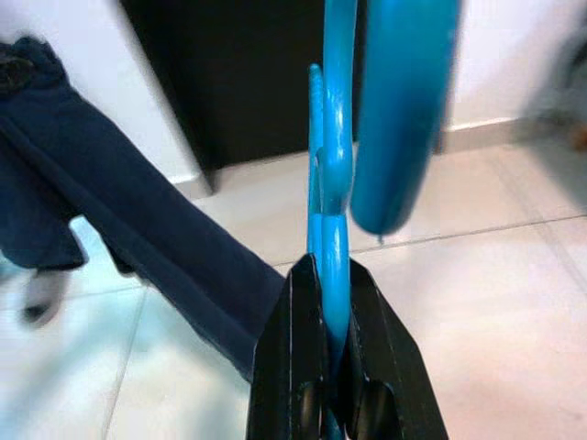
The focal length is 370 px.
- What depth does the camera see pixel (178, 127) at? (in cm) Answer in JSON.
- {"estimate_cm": 108.4}
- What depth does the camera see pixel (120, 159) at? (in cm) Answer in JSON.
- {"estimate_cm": 28.2}
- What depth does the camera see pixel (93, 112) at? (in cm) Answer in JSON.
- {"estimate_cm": 27.5}
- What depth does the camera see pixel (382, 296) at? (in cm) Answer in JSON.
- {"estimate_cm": 8.0}
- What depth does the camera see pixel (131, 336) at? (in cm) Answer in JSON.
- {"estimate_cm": 94.5}
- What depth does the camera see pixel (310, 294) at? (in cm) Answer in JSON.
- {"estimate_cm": 7.8}
